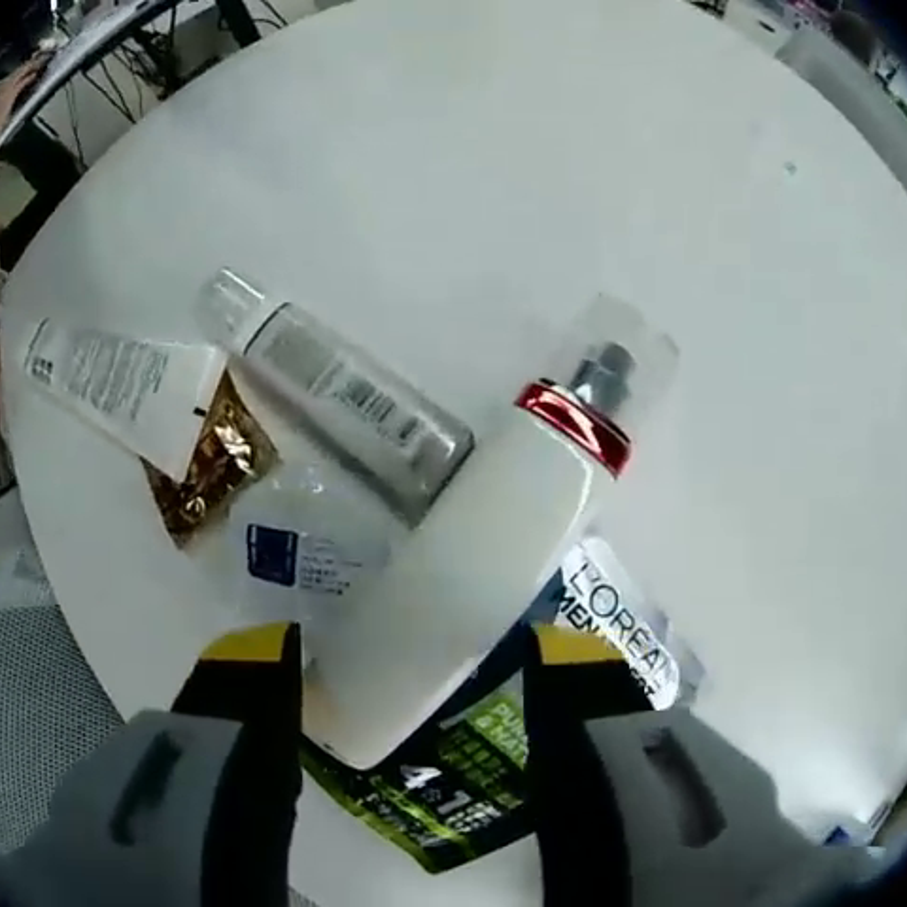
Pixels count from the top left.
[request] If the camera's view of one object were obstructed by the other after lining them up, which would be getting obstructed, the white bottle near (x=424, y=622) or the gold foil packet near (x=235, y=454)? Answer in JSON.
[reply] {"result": "the gold foil packet"}
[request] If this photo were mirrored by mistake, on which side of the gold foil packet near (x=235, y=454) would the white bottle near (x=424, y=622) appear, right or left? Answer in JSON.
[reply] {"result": "left"}
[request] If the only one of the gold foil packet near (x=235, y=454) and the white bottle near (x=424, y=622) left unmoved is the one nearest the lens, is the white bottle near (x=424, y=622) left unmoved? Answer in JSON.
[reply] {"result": "yes"}
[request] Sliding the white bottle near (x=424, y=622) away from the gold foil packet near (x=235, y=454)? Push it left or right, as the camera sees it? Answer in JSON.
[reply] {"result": "right"}
